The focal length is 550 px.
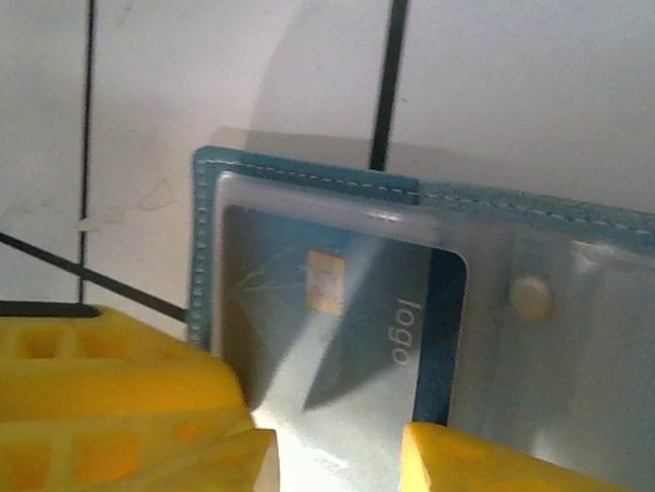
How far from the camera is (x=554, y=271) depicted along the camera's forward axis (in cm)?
8.6

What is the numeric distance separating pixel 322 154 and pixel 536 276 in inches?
1.97

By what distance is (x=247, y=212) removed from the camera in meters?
0.114

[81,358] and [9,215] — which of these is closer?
[81,358]

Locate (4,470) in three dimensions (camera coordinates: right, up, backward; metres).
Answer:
(-0.050, -0.035, -0.084)

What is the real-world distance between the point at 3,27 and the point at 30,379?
14.1 centimetres

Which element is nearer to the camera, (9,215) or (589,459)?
(589,459)

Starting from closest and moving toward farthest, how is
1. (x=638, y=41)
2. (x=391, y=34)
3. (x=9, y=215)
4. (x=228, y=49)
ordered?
(x=638, y=41), (x=391, y=34), (x=228, y=49), (x=9, y=215)

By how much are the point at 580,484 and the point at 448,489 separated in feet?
0.054

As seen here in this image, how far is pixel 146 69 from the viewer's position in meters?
0.145

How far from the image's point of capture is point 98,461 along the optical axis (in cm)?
9.1

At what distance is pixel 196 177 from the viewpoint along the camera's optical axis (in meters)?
0.133

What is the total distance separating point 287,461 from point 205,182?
2.55 inches

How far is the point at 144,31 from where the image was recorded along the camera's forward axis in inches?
5.66

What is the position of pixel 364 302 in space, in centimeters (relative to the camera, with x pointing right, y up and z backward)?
(0.7, -1.0, -9.9)

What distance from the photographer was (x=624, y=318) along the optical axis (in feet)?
0.267

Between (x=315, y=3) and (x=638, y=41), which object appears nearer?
(x=638, y=41)

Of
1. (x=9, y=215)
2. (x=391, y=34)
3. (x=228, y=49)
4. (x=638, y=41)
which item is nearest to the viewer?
(x=638, y=41)

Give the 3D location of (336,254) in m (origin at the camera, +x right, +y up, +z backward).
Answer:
(0.002, -0.002, -0.102)

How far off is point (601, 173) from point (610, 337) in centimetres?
2.5

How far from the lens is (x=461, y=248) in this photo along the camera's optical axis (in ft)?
0.291

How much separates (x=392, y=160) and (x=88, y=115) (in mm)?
102

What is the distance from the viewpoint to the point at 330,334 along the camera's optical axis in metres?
0.104
